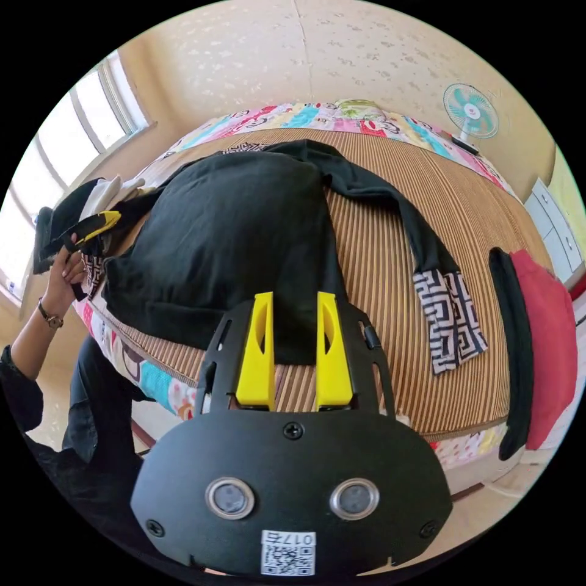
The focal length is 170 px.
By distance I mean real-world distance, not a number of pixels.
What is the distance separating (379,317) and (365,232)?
0.456 ft

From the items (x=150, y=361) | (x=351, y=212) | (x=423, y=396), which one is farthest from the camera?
(x=351, y=212)

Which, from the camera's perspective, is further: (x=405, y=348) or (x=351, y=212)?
(x=351, y=212)

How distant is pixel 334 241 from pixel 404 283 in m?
0.113

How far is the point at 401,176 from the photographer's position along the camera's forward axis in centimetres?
31.0

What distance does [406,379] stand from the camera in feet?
0.501

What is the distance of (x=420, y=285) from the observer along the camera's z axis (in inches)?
7.30

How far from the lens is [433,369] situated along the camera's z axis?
0.151 metres

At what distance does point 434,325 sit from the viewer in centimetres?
16.3

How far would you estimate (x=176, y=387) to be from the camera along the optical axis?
0.587 ft

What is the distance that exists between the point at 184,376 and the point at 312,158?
0.494 metres

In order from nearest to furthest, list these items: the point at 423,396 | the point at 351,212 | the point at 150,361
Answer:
the point at 423,396
the point at 150,361
the point at 351,212

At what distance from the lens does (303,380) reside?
0.173 metres

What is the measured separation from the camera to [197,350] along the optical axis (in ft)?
0.646

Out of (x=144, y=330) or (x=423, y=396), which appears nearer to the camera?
(x=423, y=396)

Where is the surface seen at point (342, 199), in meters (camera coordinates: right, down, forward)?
(0.094, -0.186, 0.281)

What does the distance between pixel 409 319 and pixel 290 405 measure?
0.573 ft

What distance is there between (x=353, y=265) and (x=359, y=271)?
12mm

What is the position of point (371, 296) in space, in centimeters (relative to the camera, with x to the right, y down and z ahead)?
(10.1, -0.3, 20.2)

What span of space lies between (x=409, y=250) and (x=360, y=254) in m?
0.085

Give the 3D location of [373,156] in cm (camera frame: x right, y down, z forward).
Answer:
(23.8, -41.2, 35.8)

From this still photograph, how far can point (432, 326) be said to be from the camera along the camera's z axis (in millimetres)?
165

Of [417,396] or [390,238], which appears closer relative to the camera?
[417,396]
